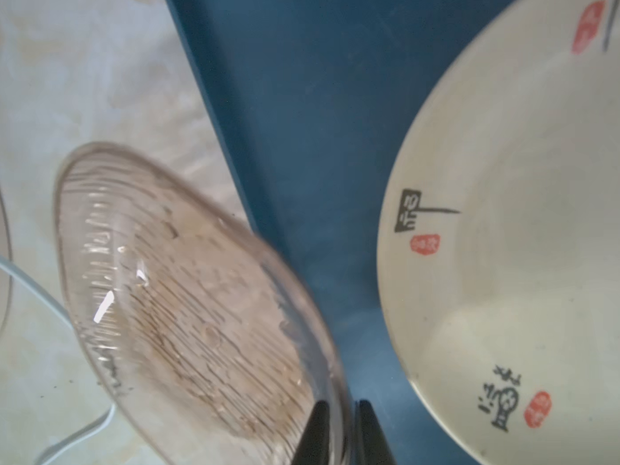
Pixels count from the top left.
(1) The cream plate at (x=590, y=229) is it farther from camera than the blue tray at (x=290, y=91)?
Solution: no
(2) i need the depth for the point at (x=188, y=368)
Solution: 14.5 cm
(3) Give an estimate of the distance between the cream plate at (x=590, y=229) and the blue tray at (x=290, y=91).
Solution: 10.4 cm
